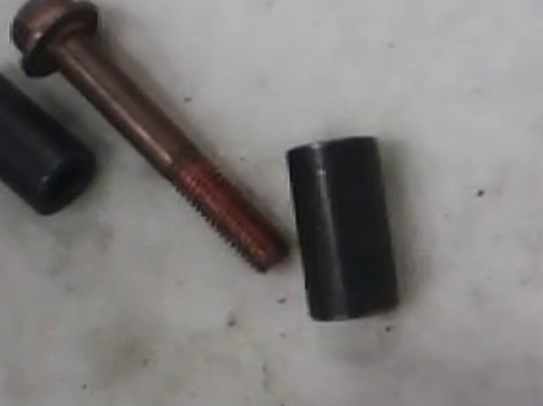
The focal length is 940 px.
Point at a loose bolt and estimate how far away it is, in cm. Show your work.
Pixel: (148, 121)
Endpoints: (28, 0), (226, 241)
Size in the image = √((226 − 28)² + (241 − 0)²) = 312 px
Real size ≈ 6.5 cm
Distance = focal length × real size / size in the image = 940 × 6.5 / 312 = 19.6 cm
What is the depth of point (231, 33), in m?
0.20
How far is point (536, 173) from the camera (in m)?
0.18
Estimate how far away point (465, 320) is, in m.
0.19
